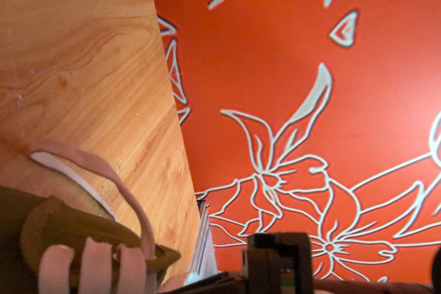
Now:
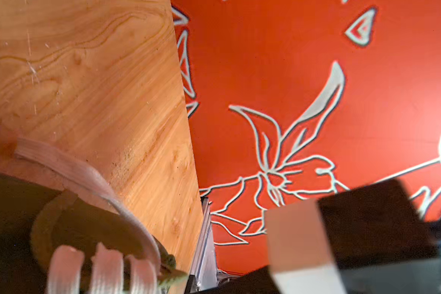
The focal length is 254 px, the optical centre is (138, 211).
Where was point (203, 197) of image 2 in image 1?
[200, 201]
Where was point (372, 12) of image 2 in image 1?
[355, 14]
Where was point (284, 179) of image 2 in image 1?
[279, 180]
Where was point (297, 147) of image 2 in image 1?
[290, 147]
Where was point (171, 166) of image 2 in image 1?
[164, 173]
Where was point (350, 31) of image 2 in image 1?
[334, 33]
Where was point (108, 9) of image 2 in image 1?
[92, 30]
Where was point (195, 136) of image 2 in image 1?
[189, 141]
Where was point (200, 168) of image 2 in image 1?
[195, 172]
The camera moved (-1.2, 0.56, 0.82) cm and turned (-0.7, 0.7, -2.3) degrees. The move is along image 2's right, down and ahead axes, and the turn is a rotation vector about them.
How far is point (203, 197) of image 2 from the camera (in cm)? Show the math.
Same point in image 1: (200, 201)
Lens distortion: small
Without the rotation = (200, 201) rotated by (0.7, -0.7, 2.3) degrees = (197, 200)
Shift in x = 197 - 203 = -6 px, too small to triangulate
Depth by eye ≈ 65.7 cm
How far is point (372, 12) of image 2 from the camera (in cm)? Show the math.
Same point in image 1: (355, 14)
Lens distortion: small, but non-square pixels can throw off triangulation
Depth by eye ≈ 35.4 cm
